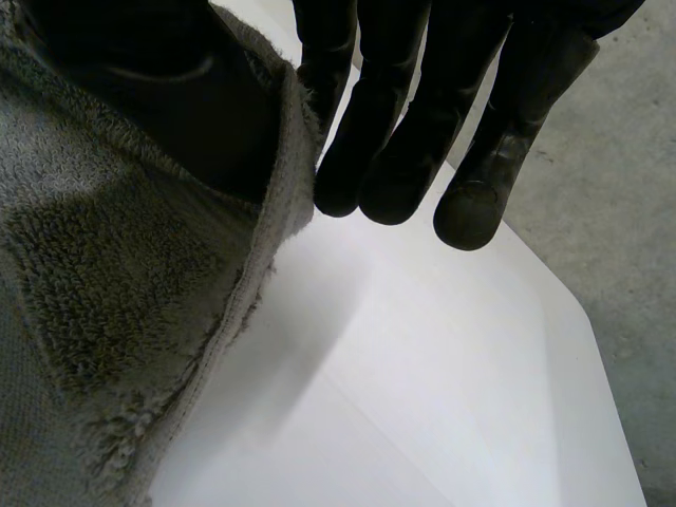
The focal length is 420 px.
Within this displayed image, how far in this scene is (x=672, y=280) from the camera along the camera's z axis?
2.038ft

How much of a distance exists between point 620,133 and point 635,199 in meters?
0.099

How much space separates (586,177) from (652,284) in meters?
0.198

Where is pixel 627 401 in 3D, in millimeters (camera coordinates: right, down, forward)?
(509, 263, 714)

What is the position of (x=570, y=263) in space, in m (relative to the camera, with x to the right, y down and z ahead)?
(0.381, 0.022, 0.666)

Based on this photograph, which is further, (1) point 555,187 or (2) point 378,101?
(1) point 555,187

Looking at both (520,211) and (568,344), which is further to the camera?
(520,211)

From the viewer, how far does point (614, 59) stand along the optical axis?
550 millimetres

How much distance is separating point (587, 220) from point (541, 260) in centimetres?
9.3

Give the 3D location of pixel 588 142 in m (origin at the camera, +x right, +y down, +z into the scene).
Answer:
(0.367, -0.156, 0.595)

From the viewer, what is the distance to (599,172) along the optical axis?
60.4 cm

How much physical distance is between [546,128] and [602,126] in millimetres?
72

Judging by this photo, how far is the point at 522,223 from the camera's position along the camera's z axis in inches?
26.42

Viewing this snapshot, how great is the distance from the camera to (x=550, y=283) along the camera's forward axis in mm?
613

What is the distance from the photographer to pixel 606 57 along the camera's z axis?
0.552 metres

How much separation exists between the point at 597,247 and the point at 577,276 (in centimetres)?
5.6

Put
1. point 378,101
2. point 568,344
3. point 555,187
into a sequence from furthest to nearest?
1. point 555,187
2. point 568,344
3. point 378,101

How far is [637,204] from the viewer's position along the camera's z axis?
0.602 meters

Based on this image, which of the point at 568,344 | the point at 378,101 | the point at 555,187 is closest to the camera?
the point at 378,101

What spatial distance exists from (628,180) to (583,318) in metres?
0.212

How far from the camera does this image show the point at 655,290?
63.5cm

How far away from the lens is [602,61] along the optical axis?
555mm
